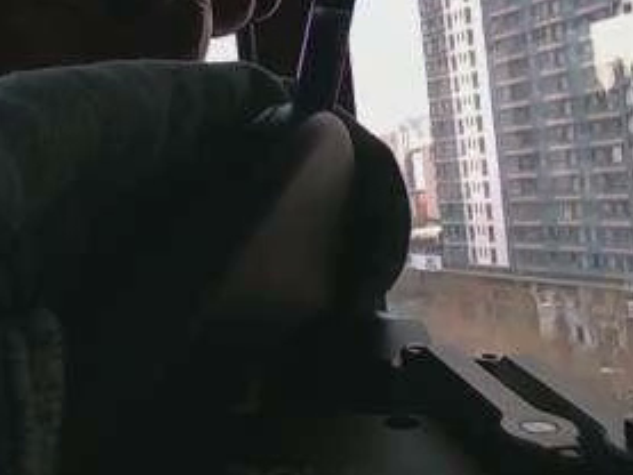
1. Say the depth of the point at (506,211). In metres, please. Round it. Return JSON.
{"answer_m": 1.6}
2. In this picture, how far from the camera is the point at (531,126)? In metres, please. Round it. Return JSON.
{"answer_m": 1.6}
3. Is the gap between the camera and the point at (483,167) smaller than 1 m? Return JSON.
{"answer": false}
4. Guess how far the point at (581,307) is from the lens. In metres, please. Round it. Return JSON.
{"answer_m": 1.6}
